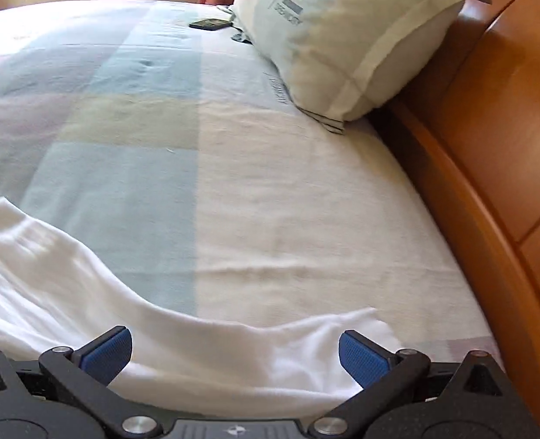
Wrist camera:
### Of the spot at [176, 350] and the pastel checked cover at [160, 130], is the latter farther from the camera? Yes or no?
yes

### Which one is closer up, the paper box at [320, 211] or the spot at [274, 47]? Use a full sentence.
I don't see the paper box anywhere in the frame.

